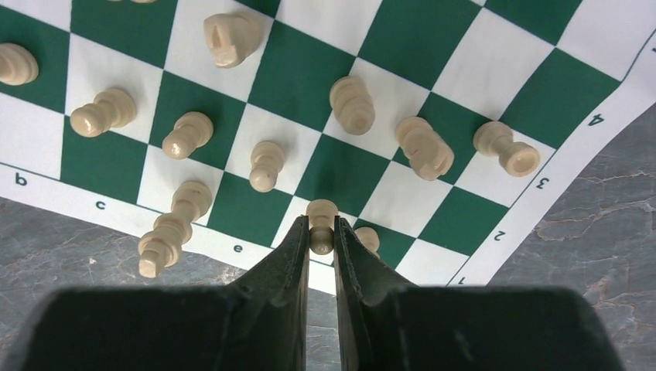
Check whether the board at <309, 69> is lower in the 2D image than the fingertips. No.
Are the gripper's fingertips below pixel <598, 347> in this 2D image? No.
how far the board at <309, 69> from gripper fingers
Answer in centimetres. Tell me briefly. Measured at the fingertips, my distance to the board at <309, 69> is 6.8 centimeters.
